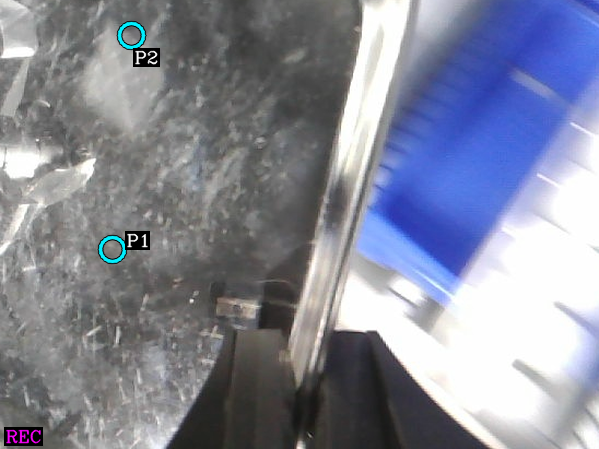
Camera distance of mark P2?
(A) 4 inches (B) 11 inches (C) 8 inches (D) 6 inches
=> (D) 6 inches
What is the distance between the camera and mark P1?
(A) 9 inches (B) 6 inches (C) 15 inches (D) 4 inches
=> (B) 6 inches
